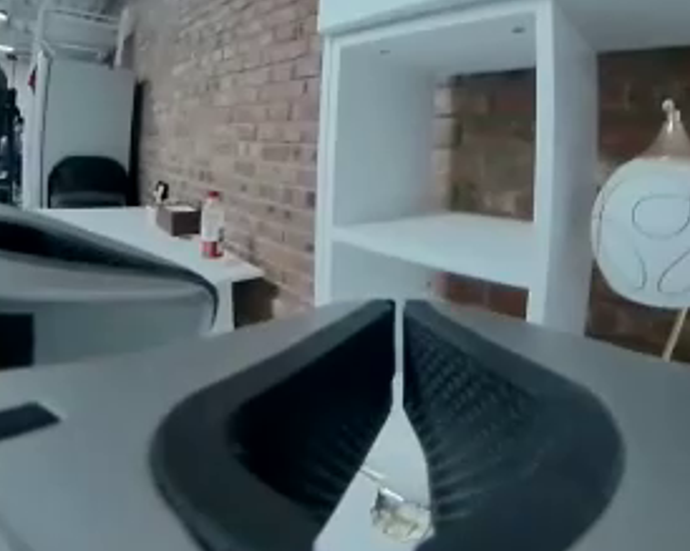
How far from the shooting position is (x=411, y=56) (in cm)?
43.3

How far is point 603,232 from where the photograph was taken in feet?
0.895

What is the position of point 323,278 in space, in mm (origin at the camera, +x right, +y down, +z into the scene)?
(-28, 4, 515)

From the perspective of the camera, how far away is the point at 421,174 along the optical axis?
58.6 cm

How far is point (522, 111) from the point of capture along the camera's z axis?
1.769 ft

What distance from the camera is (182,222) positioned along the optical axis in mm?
1478

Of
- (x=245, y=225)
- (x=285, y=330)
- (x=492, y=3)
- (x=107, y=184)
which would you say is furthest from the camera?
(x=107, y=184)

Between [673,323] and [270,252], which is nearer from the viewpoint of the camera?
[673,323]

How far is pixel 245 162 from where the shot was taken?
3.994 feet

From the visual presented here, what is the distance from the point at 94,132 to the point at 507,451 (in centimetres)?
246.0

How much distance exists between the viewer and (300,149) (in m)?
0.987

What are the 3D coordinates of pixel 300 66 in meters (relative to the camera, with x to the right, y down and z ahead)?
(-0.136, -0.548, 0.924)

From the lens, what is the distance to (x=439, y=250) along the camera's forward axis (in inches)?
15.29

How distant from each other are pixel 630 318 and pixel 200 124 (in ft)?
5.104

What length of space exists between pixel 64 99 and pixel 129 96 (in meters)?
0.386

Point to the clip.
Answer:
(396,509)

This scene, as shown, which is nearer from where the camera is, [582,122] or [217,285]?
[582,122]

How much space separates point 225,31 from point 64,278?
1465 millimetres
